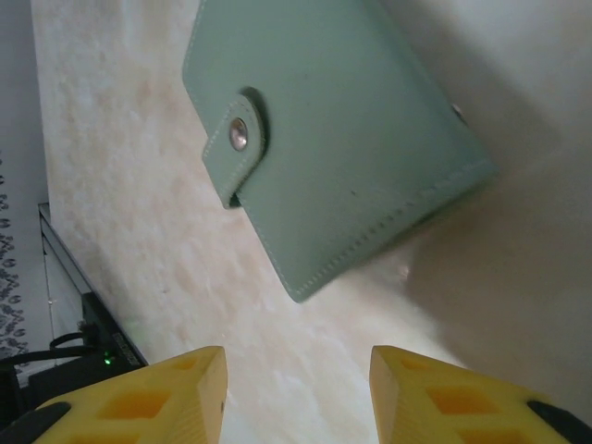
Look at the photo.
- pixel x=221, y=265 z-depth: 17.8cm
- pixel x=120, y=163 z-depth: 25.3cm
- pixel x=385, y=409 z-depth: 7.9cm
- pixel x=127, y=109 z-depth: 23.1cm
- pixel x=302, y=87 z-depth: 9.9cm
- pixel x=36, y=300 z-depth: 53.6cm
